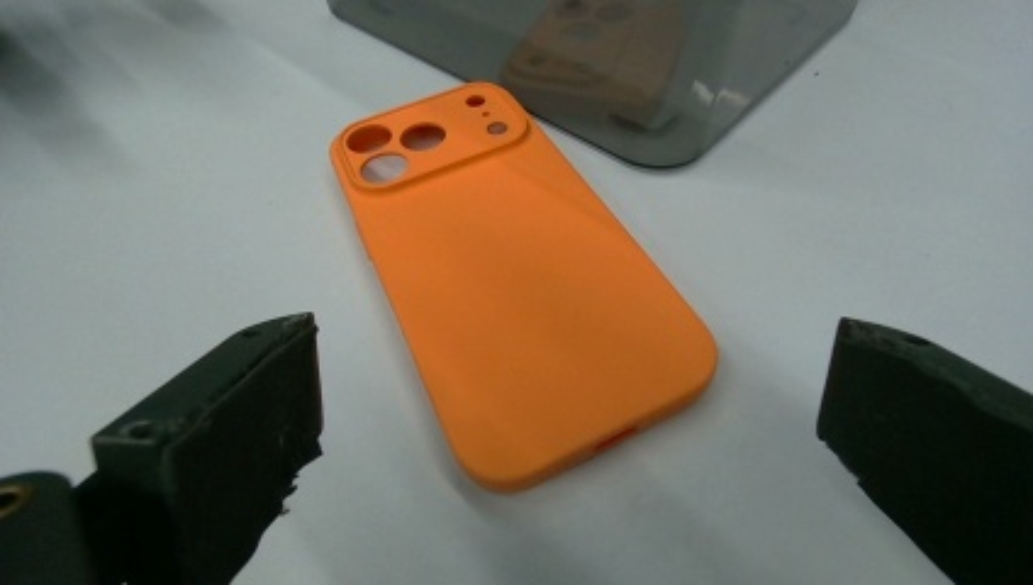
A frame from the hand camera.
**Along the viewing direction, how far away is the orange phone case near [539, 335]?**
14.3 centimeters

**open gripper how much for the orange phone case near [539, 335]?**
7.4 centimeters

